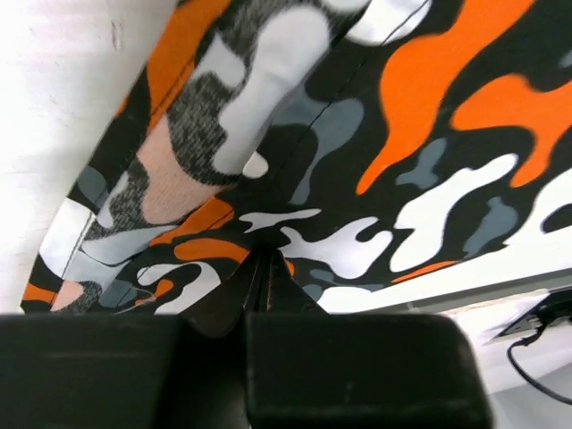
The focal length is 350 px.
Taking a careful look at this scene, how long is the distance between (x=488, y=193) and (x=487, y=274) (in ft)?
0.581

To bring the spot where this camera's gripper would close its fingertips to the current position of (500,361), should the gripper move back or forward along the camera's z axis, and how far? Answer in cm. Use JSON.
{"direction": "forward", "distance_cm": 36.7}

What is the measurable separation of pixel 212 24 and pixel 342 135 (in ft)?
0.143

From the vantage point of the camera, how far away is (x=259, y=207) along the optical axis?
0.117 metres

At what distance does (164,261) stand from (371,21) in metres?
0.113

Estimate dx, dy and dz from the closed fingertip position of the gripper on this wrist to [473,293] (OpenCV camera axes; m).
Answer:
(0.170, 0.047, 0.146)

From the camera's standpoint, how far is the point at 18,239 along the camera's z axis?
0.131 metres

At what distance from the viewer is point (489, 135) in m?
0.106

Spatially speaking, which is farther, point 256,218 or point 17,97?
point 256,218

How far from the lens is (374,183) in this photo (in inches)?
4.54

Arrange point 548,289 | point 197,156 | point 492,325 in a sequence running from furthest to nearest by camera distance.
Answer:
point 492,325, point 548,289, point 197,156

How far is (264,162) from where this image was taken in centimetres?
10.2

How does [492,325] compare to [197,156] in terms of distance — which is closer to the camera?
[197,156]

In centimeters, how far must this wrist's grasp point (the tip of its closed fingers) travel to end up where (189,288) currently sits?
4.2

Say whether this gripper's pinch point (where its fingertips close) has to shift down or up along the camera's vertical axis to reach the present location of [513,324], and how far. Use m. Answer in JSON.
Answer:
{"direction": "down", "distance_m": 0.100}

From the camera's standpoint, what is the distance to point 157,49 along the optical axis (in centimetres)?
8.2

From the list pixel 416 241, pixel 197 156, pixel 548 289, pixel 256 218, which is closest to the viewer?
pixel 197 156

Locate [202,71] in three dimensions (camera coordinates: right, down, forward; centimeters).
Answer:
(-1.8, -3.4, 8.2)

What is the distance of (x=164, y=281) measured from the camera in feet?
0.512

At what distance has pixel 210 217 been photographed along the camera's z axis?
0.119 meters

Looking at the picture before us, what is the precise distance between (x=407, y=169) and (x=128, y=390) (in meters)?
0.103

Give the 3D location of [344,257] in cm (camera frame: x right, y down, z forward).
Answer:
(2.7, 1.7, 14.6)

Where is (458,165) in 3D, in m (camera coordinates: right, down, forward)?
(0.059, -0.017, 0.114)

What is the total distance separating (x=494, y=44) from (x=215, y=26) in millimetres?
67

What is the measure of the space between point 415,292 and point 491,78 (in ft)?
0.653

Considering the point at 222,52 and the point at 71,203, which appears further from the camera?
the point at 71,203

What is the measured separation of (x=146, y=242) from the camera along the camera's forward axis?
0.128m
